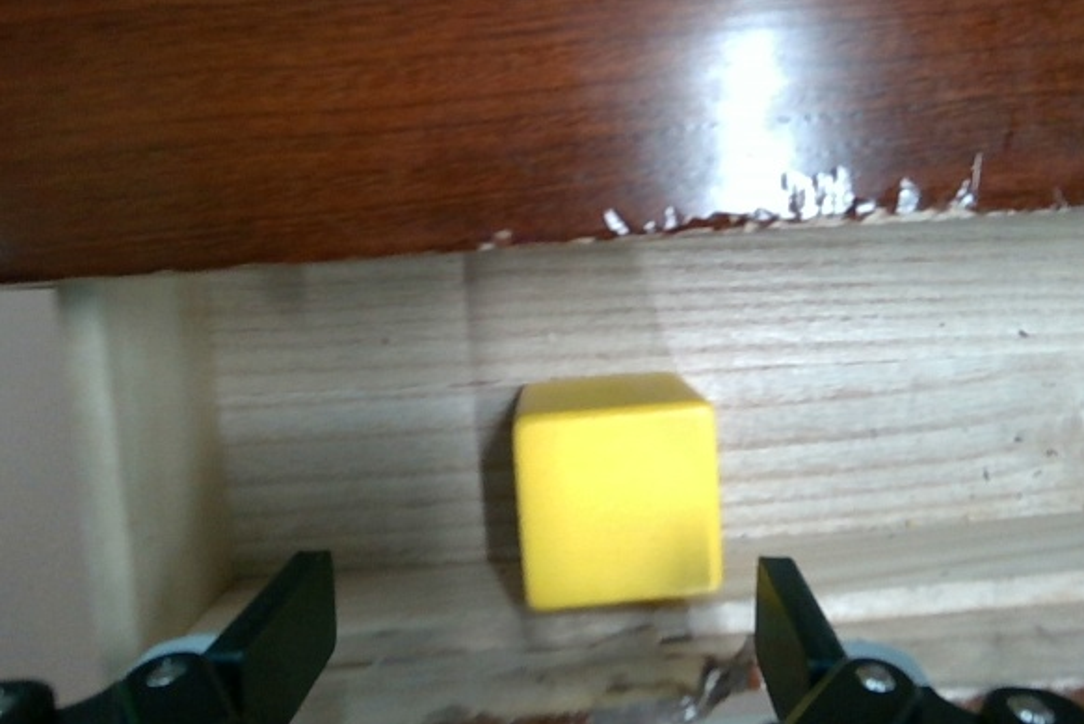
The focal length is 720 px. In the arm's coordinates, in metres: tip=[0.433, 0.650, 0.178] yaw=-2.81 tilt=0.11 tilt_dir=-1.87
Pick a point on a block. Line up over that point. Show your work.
Block: at (618, 453)
Where the gripper would land: (551, 547)
Offset right in the image ≈ 0.018 m
Offset up in the image ≈ 0.024 m
Image right, in the arm's axes = (cos(yaw), sin(yaw)) = (cos(-2.81), sin(-2.81)) = (-0.946, -0.326)
Image up, in the arm's axes = (-sin(yaw), cos(yaw)) = (0.326, -0.946)
Move = offset right × image right + offset up × image up = 0.018 × (-0.946, -0.326) + 0.024 × (0.326, -0.946) = (-0.009, -0.029) m
Goal = tip + move = (0.433, 0.650) + (-0.009, -0.029) = (0.424, 0.621) m
Distance to move = √((-0.009)² + (-0.029)²) = 0.030 m
Already lined up (within 0.02 m)? 0.030 ≥ 0.02, so no
